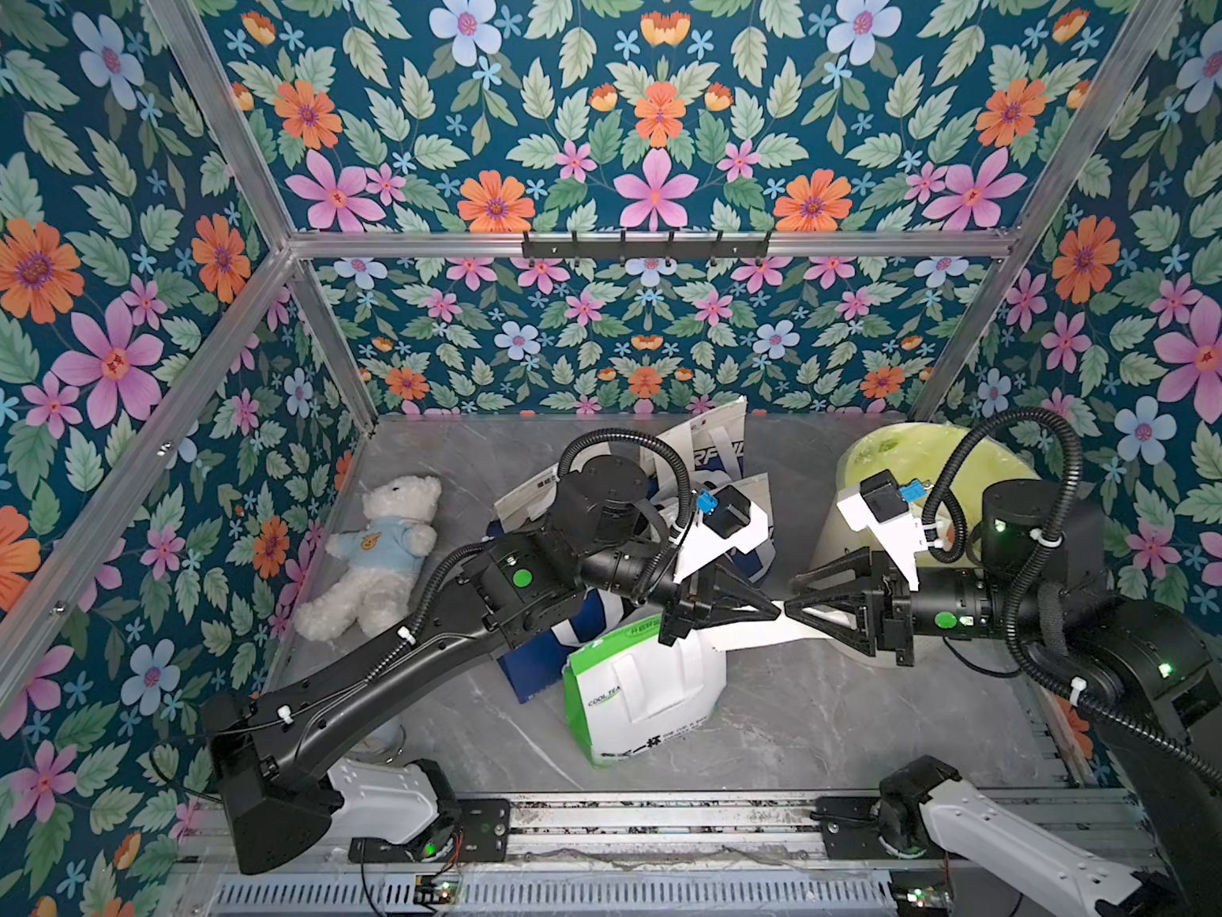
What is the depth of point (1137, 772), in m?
0.392
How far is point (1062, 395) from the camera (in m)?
0.886
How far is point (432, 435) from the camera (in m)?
1.216
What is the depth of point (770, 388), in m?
1.211
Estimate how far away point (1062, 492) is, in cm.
37.2
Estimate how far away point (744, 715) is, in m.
0.851
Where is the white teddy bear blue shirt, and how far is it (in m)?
(369, 587), 0.915 m
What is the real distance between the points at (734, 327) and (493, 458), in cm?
53.6
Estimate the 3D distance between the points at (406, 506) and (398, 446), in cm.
25.2
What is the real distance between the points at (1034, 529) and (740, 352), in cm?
79.8
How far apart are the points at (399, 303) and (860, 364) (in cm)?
89.9
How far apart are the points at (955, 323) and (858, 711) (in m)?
0.731
